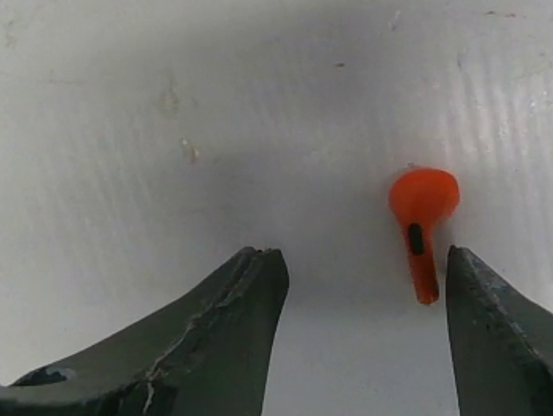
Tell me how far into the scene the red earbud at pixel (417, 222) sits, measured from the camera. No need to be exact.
145 mm

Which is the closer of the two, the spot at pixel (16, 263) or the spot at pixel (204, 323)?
the spot at pixel (204, 323)

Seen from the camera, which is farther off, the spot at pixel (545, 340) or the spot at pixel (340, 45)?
the spot at pixel (340, 45)

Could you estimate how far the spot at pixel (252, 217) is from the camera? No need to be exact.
156 mm

